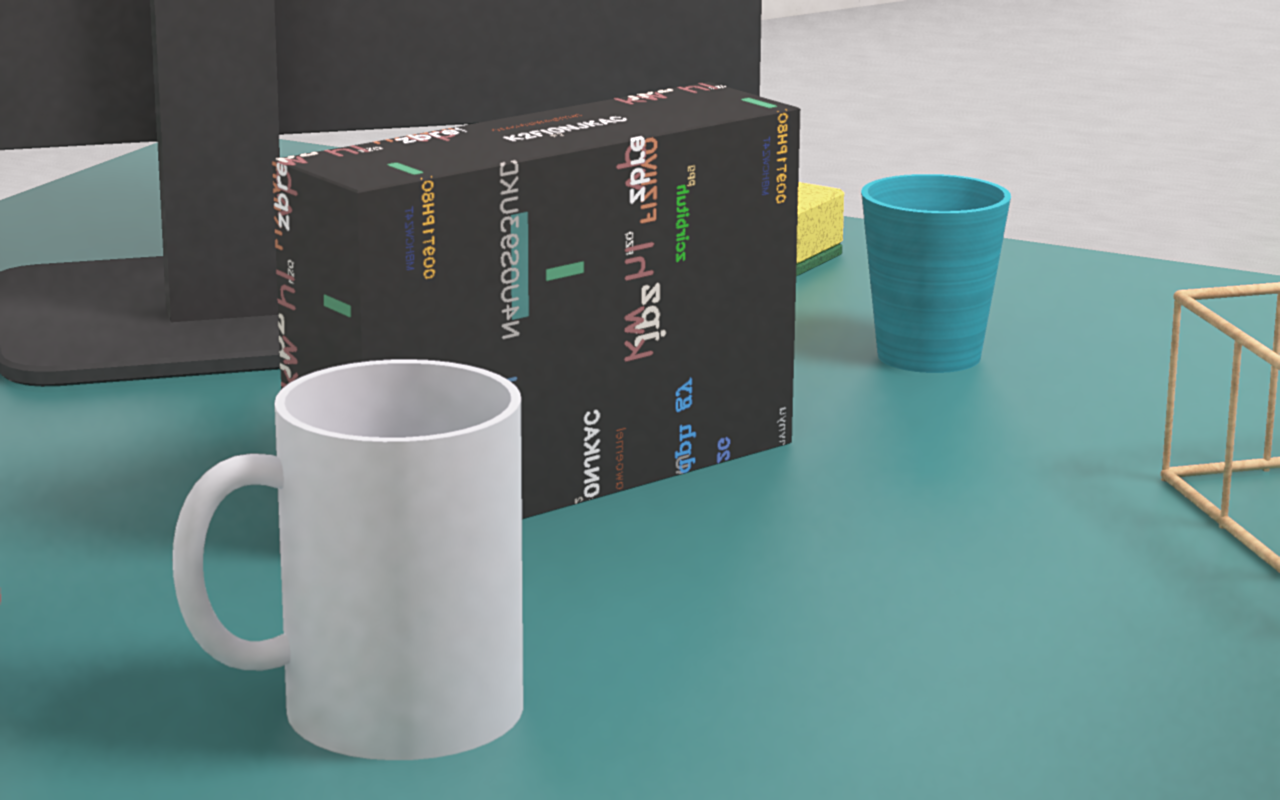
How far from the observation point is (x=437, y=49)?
4.464 ft

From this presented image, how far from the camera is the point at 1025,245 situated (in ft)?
4.963

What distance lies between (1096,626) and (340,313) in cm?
30.7

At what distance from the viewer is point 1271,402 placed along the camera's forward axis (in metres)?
1.182

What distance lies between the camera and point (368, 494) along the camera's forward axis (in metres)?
0.901

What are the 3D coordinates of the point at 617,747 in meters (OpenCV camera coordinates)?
(-0.008, 0.116, 0.942)

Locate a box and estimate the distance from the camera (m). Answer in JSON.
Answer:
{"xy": [567, 276], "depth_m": 1.115}

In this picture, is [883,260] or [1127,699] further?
[883,260]

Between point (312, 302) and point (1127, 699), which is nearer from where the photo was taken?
point (1127, 699)

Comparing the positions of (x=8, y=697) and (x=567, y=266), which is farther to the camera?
(x=567, y=266)

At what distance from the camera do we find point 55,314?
4.442ft

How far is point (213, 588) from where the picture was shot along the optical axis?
106.7cm

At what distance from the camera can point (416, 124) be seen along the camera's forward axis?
1370 mm

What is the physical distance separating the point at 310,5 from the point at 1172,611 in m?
0.529

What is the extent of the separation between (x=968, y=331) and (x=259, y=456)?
0.476m

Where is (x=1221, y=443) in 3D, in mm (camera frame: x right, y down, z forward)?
(253, 19, 1224)

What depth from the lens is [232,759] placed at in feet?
3.057

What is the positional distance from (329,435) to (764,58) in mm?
4127

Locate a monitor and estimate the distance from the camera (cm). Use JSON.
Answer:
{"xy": [263, 90], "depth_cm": 131.8}
